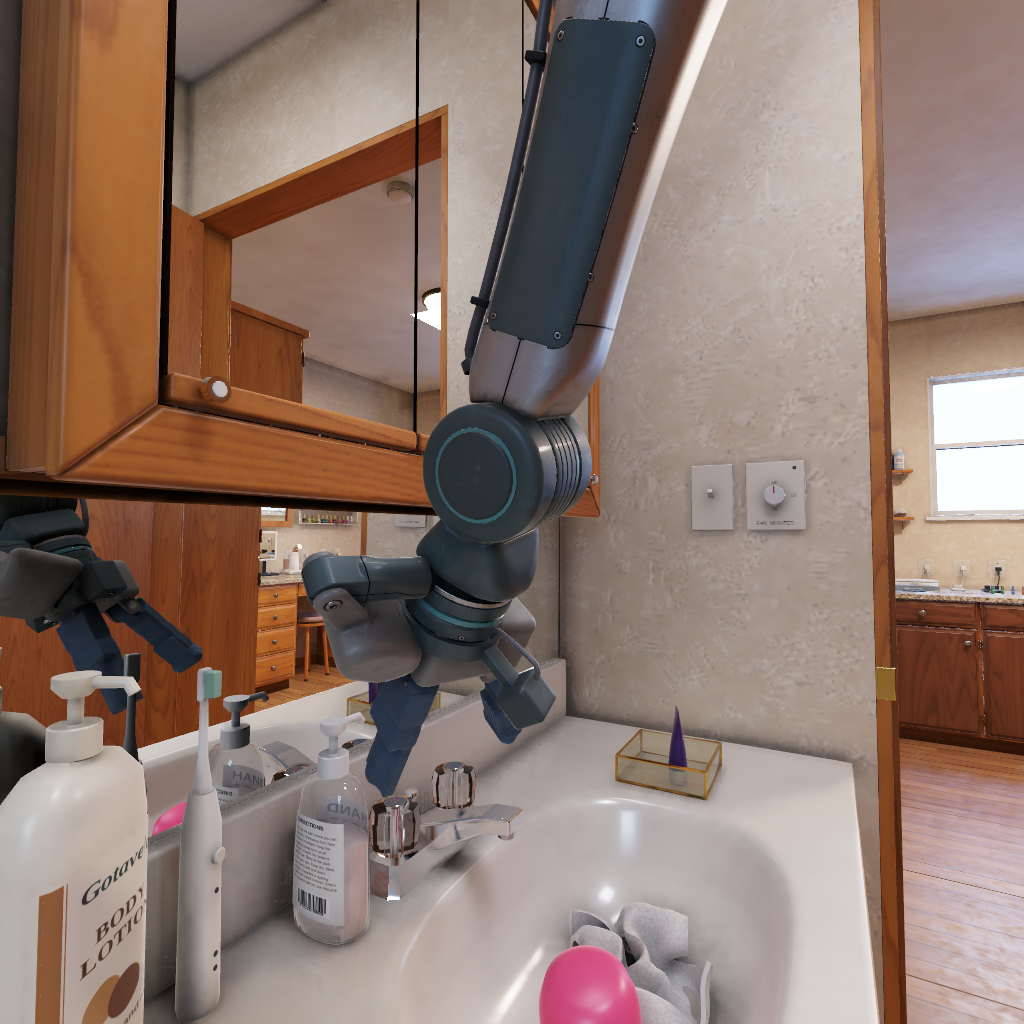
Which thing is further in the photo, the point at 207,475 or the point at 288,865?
the point at 288,865

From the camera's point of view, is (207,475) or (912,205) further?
(912,205)

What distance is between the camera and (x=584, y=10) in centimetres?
23.7

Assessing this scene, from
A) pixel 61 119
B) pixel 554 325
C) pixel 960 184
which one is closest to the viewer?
pixel 554 325

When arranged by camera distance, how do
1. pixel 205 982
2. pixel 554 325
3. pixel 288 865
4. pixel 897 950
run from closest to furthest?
pixel 554 325, pixel 205 982, pixel 288 865, pixel 897 950

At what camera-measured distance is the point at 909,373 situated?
12.237 feet

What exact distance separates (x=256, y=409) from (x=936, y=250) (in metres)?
3.577

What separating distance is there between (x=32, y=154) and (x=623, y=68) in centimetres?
37.3

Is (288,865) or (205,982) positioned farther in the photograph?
(288,865)

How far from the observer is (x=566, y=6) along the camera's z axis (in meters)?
0.242

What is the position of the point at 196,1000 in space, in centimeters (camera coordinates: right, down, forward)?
(-22.4, 34.7, 40.7)

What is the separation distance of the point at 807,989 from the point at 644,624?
0.633 metres

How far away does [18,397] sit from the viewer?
35.8cm

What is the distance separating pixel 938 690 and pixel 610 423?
10.729ft

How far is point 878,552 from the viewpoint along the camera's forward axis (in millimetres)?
878

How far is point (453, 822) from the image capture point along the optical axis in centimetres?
58.5

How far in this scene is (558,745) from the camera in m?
0.940

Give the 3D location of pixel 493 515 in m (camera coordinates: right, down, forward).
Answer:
(-0.009, 0.002, 0.291)

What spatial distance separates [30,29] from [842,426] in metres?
1.008

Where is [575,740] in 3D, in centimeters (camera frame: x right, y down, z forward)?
(10.7, 38.4, 96.3)

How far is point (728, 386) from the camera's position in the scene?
992mm

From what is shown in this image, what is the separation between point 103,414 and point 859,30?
121.9 cm

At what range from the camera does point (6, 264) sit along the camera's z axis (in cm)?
37.4
